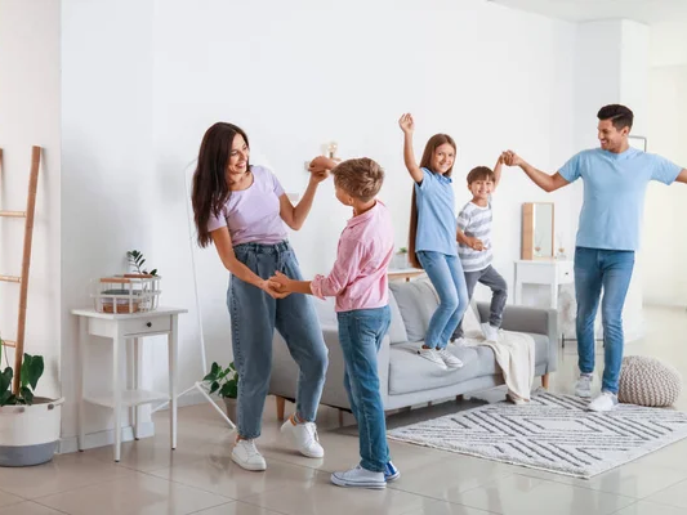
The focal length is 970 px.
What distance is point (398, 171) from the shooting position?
723 centimetres

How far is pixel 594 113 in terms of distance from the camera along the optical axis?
29.0 ft

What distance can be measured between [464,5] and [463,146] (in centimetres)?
113

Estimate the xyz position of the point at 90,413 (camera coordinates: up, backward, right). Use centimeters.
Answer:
(-73, -449, -118)

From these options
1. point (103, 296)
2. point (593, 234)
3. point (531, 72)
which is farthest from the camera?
point (531, 72)

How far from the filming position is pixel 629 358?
581 centimetres

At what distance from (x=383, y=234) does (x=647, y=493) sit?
1479 mm

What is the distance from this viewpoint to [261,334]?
13.3 ft

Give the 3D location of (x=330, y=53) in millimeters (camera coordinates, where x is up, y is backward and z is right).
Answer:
(1383, -6550, -87)

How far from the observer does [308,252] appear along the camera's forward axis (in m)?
6.42

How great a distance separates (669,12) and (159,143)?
17.3 ft

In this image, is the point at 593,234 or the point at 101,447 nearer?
the point at 101,447

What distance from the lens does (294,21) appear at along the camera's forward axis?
627cm

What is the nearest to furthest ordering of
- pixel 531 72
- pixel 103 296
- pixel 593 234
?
pixel 103 296, pixel 593 234, pixel 531 72

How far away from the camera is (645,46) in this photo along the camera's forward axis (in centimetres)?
912

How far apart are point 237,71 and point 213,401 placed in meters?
2.01

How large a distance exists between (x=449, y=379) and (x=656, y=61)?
734 centimetres

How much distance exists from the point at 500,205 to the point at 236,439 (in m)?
4.66

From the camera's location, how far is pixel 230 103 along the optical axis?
19.2ft

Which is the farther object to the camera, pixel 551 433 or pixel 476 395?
pixel 476 395

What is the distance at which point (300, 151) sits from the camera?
634cm

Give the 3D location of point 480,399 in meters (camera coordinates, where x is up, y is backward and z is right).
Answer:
(-0.86, -5.86, 0.83)

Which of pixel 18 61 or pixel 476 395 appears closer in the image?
pixel 18 61
